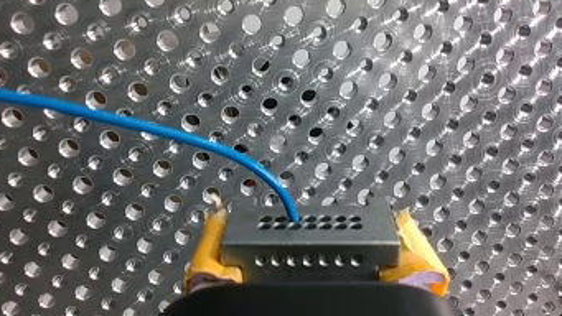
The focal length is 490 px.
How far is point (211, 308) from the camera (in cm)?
8.3
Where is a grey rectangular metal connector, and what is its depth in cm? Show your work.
Position in the image: (335, 247)
Edge pixels: (223, 242), (398, 242)
Span in pixels = 398 − 223 = 175 px
Physical span ≈ 3.9 cm
Depth = focal length × physical span / span in pixels = 490 × 3.9 / 175 = 10.9 cm
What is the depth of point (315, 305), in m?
0.08
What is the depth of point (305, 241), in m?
0.11
